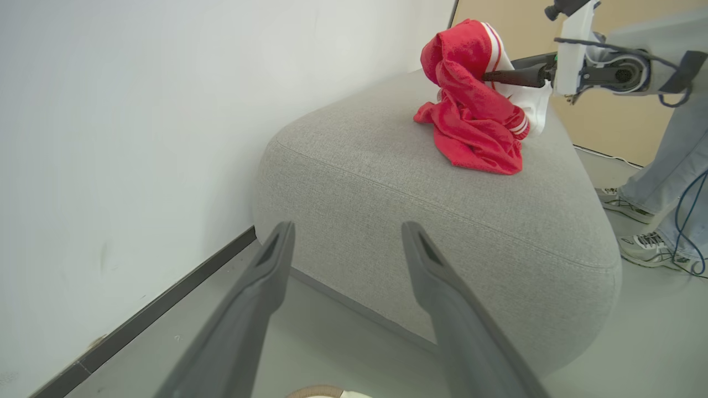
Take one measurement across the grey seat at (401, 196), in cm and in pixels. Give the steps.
Real size: about 49.5 cm
Edge pixels: (264, 153), (622, 266)
Apparent size = sqrt((622 - 264)^2 + (266 - 153)^2) = 375 px
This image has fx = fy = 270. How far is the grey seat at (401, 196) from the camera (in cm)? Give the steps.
Depth = focal length * real size / apparent size = 270 * 49.5 / 375 = 35.6 cm
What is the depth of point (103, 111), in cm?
29.5
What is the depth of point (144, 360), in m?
0.422
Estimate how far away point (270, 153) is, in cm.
42.7
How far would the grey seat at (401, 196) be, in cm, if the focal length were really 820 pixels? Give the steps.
Depth = focal length * real size / apparent size = 820 * 49.5 / 375 = 108.2 cm
